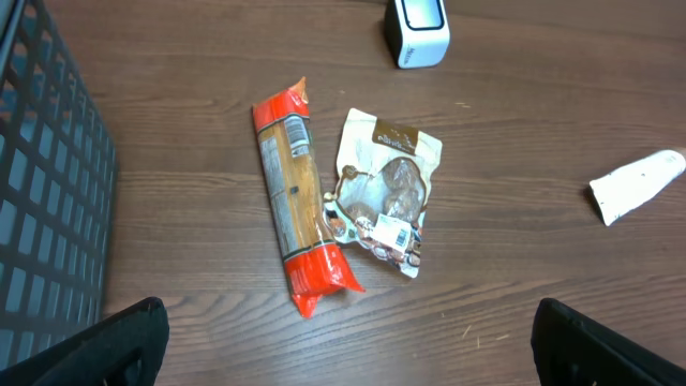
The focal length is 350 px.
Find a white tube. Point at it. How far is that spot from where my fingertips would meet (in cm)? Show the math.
Where the fingertips would meet: at (340, 316), depth ~ 9.5 cm
White tube: at (637, 181), depth ~ 55.7 cm
Forward = object depth - fingertip depth = 55.7 - 9.5 = 46.2 cm
Right of the fingertips ~ 47.5 cm
Down from the fingertips ~ -5.3 cm
Distance = sqrt(forward**2 + right**2 + down**2) = sqrt(46.2**2 + 47.5**2 + (-5.3)**2) = 66.5 cm
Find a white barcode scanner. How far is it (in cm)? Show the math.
Location: (415, 19)
Opposite edges: (385, 34), (449, 34)
Size in pixels = 449 - 385 = 64 px
Real size ~ 11.1 cm
Depth = focal length * real size / size in pixels = 350 * 11.1 / 64 = 60.7 cm
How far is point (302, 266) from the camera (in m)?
0.400
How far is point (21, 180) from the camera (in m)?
0.227
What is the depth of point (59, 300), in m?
0.272
